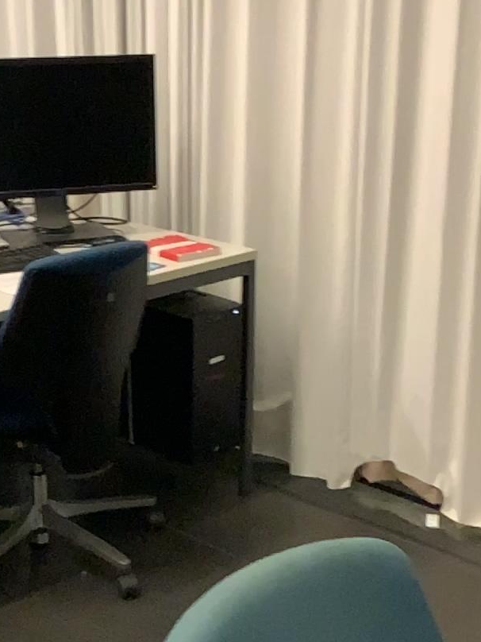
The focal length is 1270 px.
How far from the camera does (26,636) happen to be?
2.90 m

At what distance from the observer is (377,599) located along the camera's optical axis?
4.10 ft

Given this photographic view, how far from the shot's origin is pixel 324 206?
3.61 m

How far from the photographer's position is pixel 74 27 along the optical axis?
4133 millimetres

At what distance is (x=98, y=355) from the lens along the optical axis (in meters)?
2.97

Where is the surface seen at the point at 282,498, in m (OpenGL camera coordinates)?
(0.12, -0.52, -3.70)

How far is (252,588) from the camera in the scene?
3.74ft

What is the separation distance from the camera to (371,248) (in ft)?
11.4

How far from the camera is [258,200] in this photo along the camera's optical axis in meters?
3.77

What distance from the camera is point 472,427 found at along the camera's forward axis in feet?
11.0
